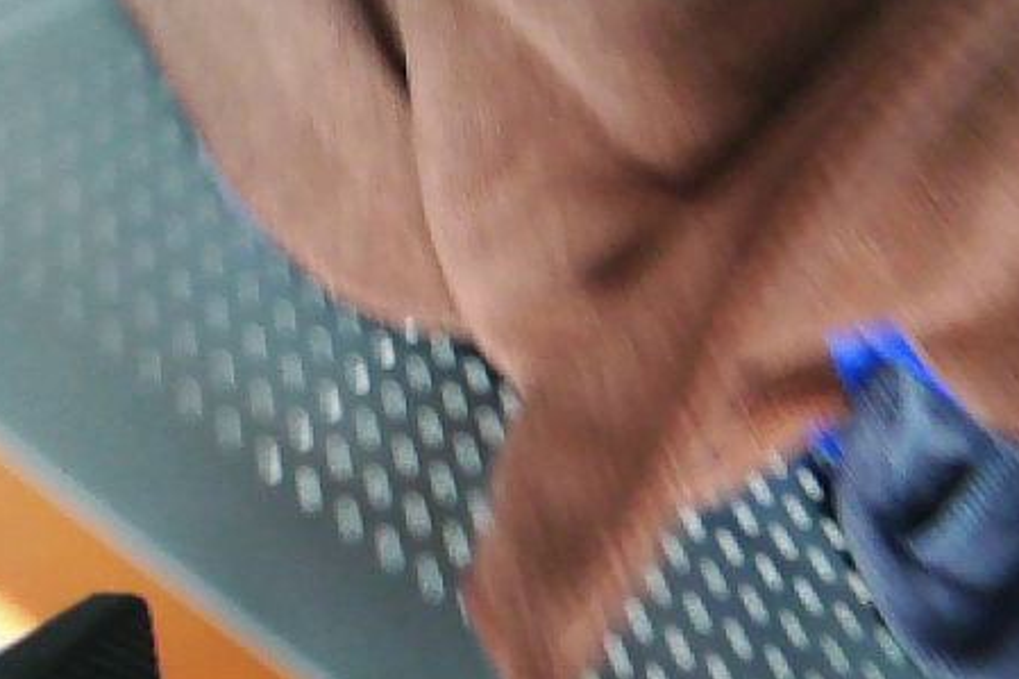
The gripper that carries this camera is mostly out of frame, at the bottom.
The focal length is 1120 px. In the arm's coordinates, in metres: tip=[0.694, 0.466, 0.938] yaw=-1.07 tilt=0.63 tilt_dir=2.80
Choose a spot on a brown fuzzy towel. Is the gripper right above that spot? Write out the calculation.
Brown fuzzy towel: at (740, 137)
Spot straight below the gripper: (847, 271)
Gap right in the picture: about -0.021 m
Gap up in the picture: about 0.016 m
Picture right, in the arm's axes = (cos(yaw), sin(yaw)) = (cos(-1.07), sin(-1.07)) = (0.480, -0.877)
Picture up, in the arm's axes = (-sin(yaw), cos(yaw)) = (0.877, 0.480)
Move = gap right * picture right + gap up * picture up = -0.021 * (0.480, -0.877) + 0.016 * (0.877, 0.480) = (0.004, 0.026) m
New position = tip + move = (0.694, 0.466) + (0.004, 0.026) = (0.698, 0.492) m
Distance to move = sqrt(0.004^2 + 0.026^2) = 0.026 m
Lined up (within 0.02 m)? 0.026 >= 0.02, so no
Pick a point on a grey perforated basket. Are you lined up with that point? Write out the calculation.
Grey perforated basket: at (221, 339)
Spot straight below the gripper: (847, 271)
Gap right in the picture: about -0.130 m
Gap up in the picture: about -0.062 m
Picture right, in the arm's axes = (cos(yaw), sin(yaw)) = (cos(-1.07), sin(-1.07)) = (0.480, -0.877)
Picture up, in the arm's axes = (-sin(yaw), cos(yaw)) = (0.877, 0.480)
Move = gap right * picture right + gap up * picture up = -0.130 * (0.480, -0.877) + (-0.062) * (0.877, 0.480) = (-0.117, 0.084) m
New position = tip + move = (0.694, 0.466) + (-0.117, 0.084) = (0.577, 0.550) m
Distance to move = sqrt((-0.117)^2 + 0.084^2) = 0.144 m
Lined up (within 0.02 m)? 0.144 >= 0.02, so no
